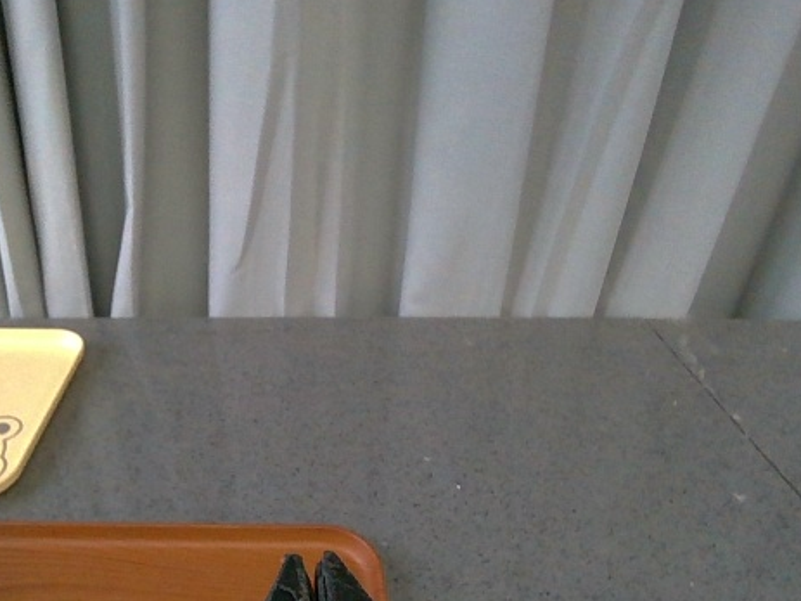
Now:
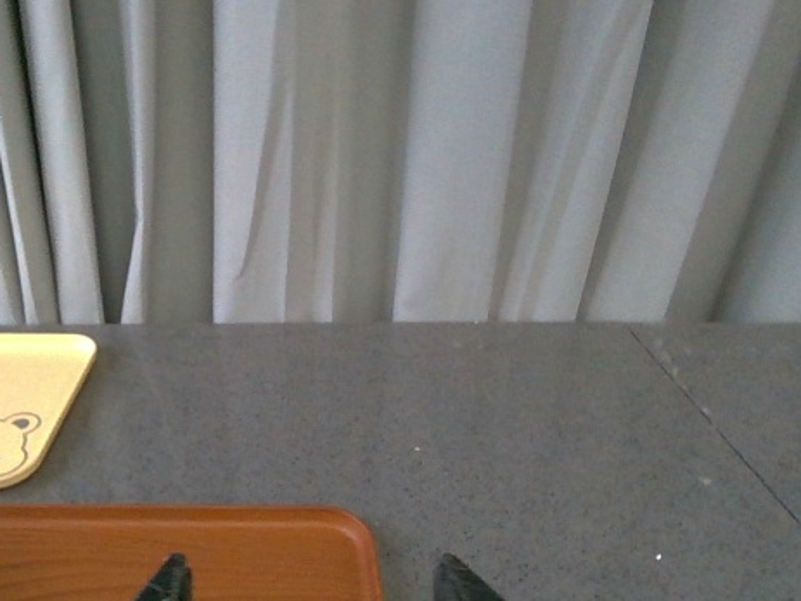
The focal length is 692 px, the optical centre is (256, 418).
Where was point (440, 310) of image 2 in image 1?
[450, 306]
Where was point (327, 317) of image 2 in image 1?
[330, 312]
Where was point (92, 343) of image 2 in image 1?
[79, 339]
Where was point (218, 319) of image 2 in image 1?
[214, 313]
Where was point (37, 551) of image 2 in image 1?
[14, 574]
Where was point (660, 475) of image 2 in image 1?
[689, 490]
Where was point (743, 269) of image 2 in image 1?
[773, 262]
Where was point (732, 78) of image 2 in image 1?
[774, 55]
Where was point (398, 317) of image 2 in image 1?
[405, 312]
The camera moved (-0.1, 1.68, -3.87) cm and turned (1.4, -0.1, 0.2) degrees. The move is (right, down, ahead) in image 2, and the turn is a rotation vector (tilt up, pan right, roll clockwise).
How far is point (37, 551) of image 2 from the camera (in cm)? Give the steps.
Match in image 1: (14, 574)
Lens distortion: small
Without the rotation = (14, 574) rotated by (-1.4, 0.1, -0.2) degrees = (15, 593)
Shift in y = 593 - 551 = 42 px
Pixels from centre = 593 - 418 = 175 px
Depth = (focal length * move down - pixels from centre * move ahead) / shift = (692 * 1.68 - 175 * (-3.87)) / 42 = (1162.56 - (-677.25)) / 42 = 1839.81 / 42 = 43.8 cm
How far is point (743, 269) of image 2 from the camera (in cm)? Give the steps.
Match in image 1: (773, 262)
Lens distortion: small
Without the rotation = (773, 262) rotated by (-1.4, 0.1, -0.2) degrees = (772, 278)
Shift in x = 772 - 743 = 29 px
Pixels from centre = 772 - 256 = 516 px
Depth = (focal length * move right - pixels from centre * move ahead) / shift = (692 * (-0.1) - 516 * (-3.87)) / 29 = (-69.2 - (-1996.92)) / 29 = 1927.72 / 29 = 66.5 cm
